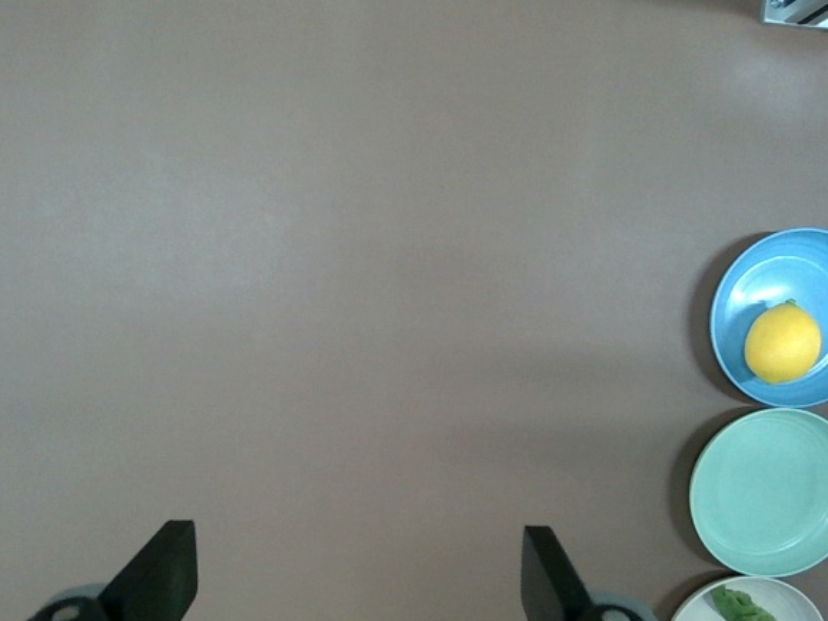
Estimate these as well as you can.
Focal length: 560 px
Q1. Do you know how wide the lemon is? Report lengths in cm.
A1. 7.6 cm.

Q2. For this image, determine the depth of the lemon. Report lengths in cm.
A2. 56.1 cm.

